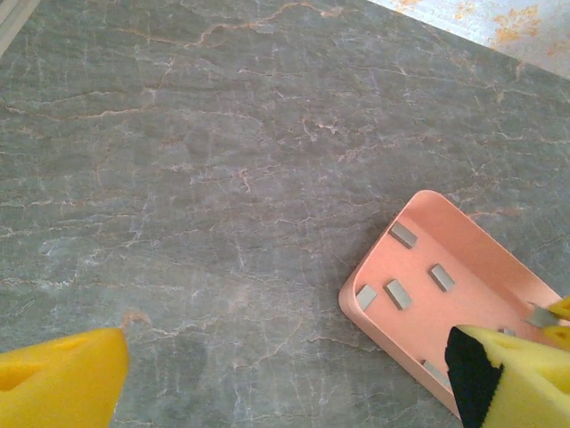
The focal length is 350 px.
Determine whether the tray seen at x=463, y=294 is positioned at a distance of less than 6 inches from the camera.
No.
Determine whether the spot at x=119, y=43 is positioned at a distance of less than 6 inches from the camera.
No.
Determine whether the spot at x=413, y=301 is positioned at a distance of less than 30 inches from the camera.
Yes.
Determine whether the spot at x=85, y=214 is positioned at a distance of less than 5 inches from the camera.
No.
